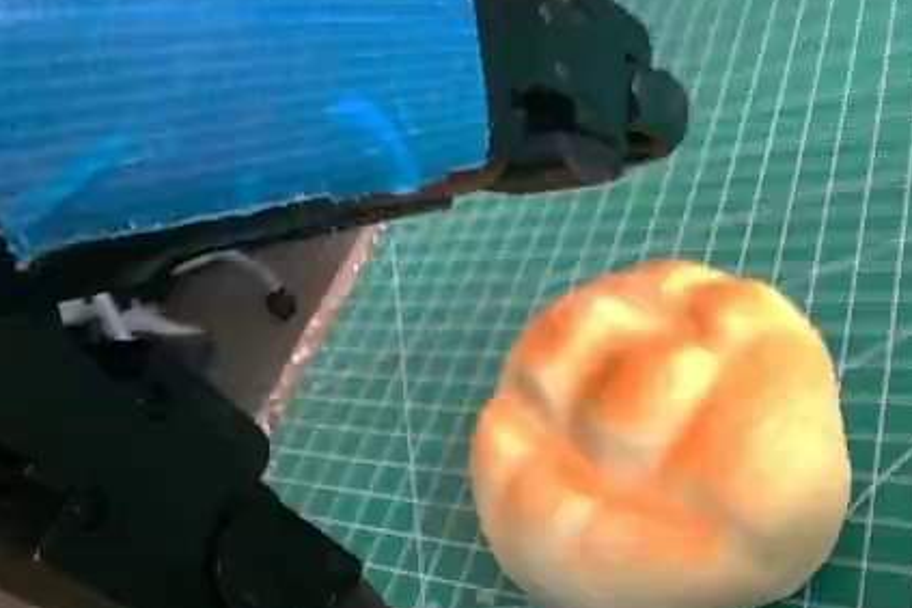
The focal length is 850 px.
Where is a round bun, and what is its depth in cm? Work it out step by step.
Position in the image: (665, 445)
Endpoints: (470, 478), (842, 416)
Span in pixels = √((842 − 470)² + (478 − 416)²) = 377 px
Real span ≈ 7.2 cm
Distance = focal length × real span ÷ span in pixels = 850 × 7.2 ÷ 377 = 16.2 cm
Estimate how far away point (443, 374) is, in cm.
24.5
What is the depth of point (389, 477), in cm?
22.9
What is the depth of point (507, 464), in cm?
16.5
